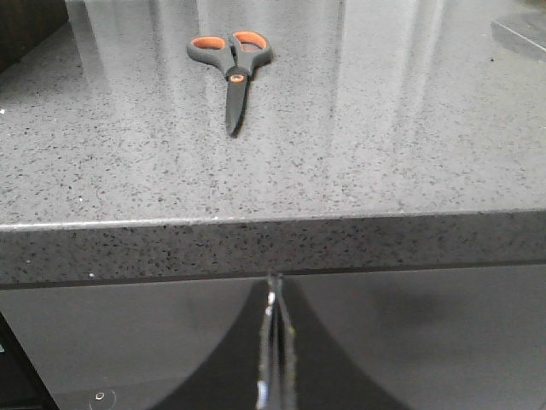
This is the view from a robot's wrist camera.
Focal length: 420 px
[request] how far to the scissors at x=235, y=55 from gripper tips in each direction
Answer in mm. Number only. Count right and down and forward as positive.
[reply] -33, -56, +306
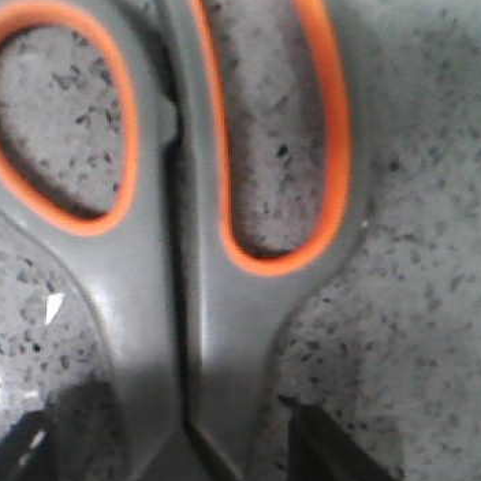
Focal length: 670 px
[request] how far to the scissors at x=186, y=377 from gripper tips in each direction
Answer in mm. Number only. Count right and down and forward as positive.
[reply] +2, -8, +13
